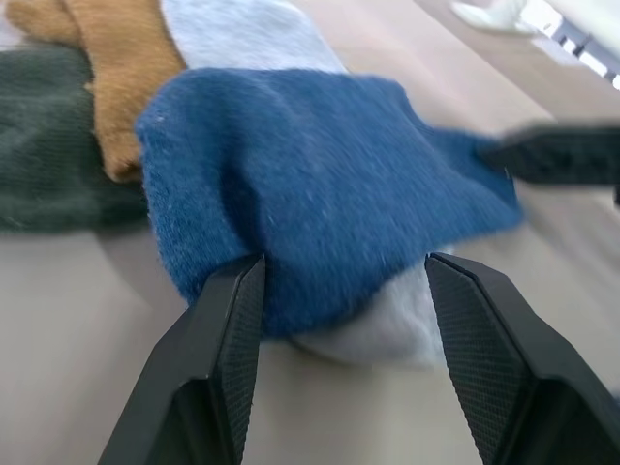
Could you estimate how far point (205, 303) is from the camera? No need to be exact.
3 inches.
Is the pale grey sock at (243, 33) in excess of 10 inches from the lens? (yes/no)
No.
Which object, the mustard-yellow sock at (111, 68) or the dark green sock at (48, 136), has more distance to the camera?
The mustard-yellow sock.
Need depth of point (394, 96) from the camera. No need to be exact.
7 inches.
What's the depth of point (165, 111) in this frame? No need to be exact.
4 inches.
